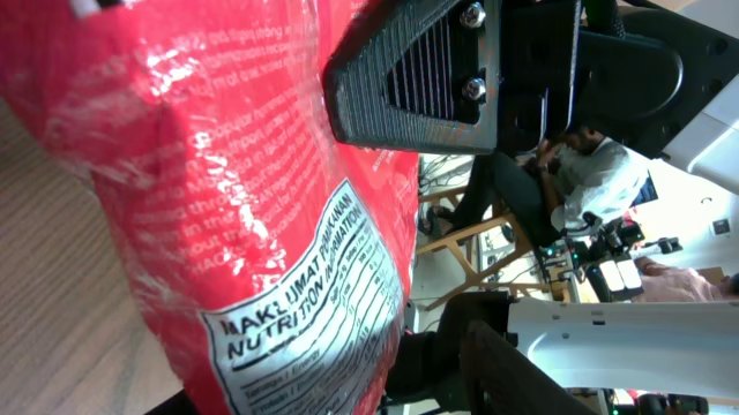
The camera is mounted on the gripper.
Input: If I'm looking through this camera, how far away is the red snack packet at (159,88) in centimetres? No need to be exact. Format: JSON
Output: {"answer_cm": 4}
Input: Which one, up or down in the camera frame, makes the tool point straight at the red snack packet at (159,88)? Format: JSON
Output: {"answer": "up"}
Input: Is the red snack packet at (159,88) left or right of the robot hand? Format: JSON
Output: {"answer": "left"}
